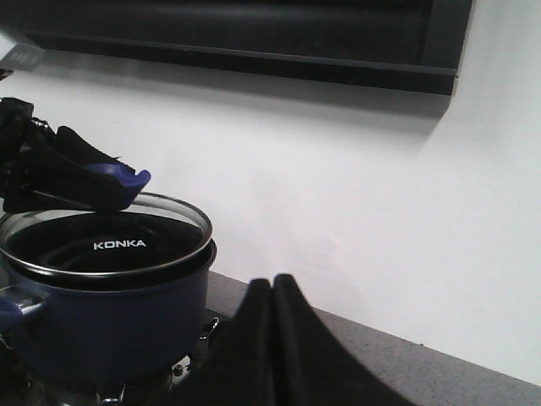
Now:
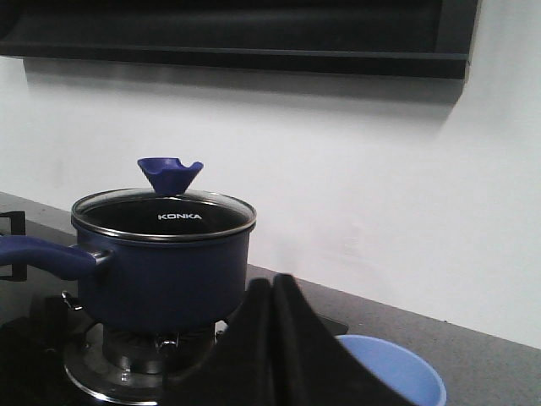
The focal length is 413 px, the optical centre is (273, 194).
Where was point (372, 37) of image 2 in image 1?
[354, 43]
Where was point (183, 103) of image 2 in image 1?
[151, 100]
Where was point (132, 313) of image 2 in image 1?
[69, 365]
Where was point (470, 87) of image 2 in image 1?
[457, 101]
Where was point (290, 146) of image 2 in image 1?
[265, 153]
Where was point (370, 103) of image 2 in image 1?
[351, 112]
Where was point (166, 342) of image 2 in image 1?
[107, 399]
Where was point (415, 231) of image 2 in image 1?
[393, 250]
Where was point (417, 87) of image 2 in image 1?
[401, 98]
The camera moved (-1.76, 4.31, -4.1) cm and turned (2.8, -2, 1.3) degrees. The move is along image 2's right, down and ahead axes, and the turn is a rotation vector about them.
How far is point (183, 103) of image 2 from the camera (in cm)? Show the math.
Match in image 1: (151, 100)
Lens distortion: small
Without the rotation = (151, 100) rotated by (-2.8, 2, -1.3) degrees = (166, 124)
Parallax in y = 124 − 103 = 21 px
Pixels from centre = 124 − 194 = -70 px
Depth = (focal length × move down − pixels from centre × move ahead) ÷ parallax = (413 × 4.31 − (-70) × (-4.1)) ÷ 21 = (1780.03 − 287) ÷ 21 = 1493.03 ÷ 21 = 71.1 cm
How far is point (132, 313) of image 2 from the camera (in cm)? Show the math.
Match in image 1: (69, 365)
Lens distortion: small
Without the rotation = (69, 365) rotated by (-2.8, 2, -1.3) degrees = (87, 391)
Parallax in y = 391 − 313 = 78 px
Pixels from centre = 391 − 194 = 197 px
Depth = (focal length × move down − pixels from centre × move ahead) ÷ parallax = (413 × 4.31 − 197 × (-4.1)) ÷ 78 = (1780.03 − (-807.7)) ÷ 78 = 2587.73 ÷ 78 = 33.2 cm
